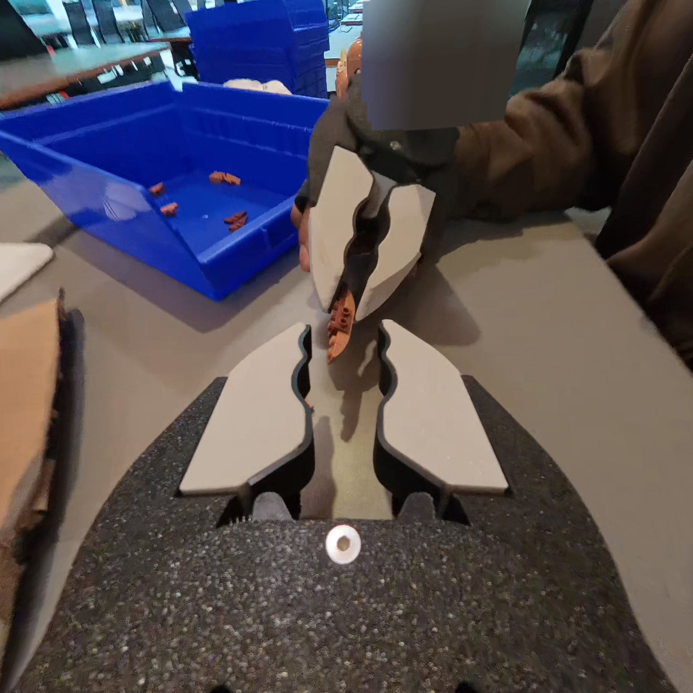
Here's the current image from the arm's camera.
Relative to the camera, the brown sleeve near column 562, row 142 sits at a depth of 276 mm.
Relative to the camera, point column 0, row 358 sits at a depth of 218 mm.
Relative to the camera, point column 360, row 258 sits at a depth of 289 mm.
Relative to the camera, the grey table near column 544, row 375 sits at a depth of 199 mm.
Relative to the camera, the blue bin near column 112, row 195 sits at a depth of 204 mm.
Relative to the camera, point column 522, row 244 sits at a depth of 297 mm.
